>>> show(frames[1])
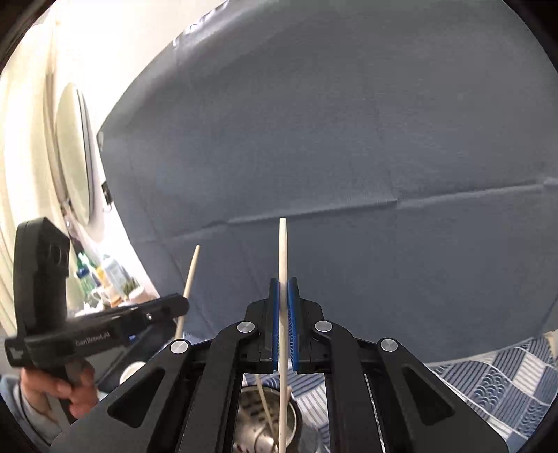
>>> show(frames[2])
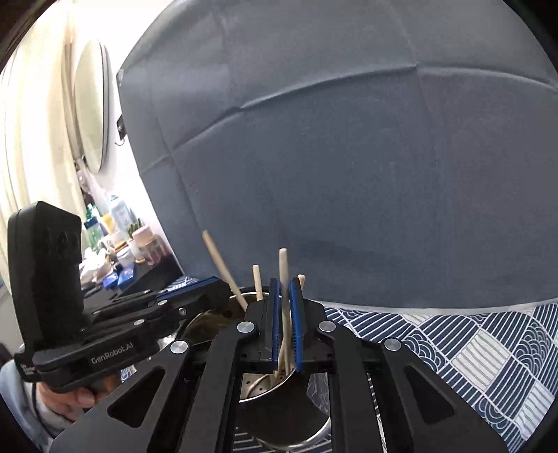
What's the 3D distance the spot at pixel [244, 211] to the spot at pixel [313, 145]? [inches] About 6.0 in, straight-line.
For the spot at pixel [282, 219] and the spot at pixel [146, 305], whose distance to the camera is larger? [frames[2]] The spot at pixel [282, 219] is further.
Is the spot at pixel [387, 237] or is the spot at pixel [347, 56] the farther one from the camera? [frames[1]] the spot at pixel [387, 237]
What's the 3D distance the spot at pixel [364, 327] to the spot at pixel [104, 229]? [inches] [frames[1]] roughly 30.6 in
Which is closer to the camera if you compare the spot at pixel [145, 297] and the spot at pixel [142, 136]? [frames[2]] The spot at pixel [145, 297], I think.
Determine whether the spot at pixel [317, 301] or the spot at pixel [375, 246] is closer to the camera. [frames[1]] Closer: the spot at pixel [375, 246]
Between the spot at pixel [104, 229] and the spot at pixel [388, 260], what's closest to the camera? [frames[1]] Pretty sure it's the spot at pixel [388, 260].
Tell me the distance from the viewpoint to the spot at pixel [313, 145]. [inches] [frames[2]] Maybe 8.8 in.
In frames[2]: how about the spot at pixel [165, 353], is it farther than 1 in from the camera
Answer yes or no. Yes.
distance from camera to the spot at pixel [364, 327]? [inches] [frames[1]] It's roughly 10.9 in from the lens.
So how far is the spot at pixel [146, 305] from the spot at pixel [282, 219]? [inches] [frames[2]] approx 8.2 in
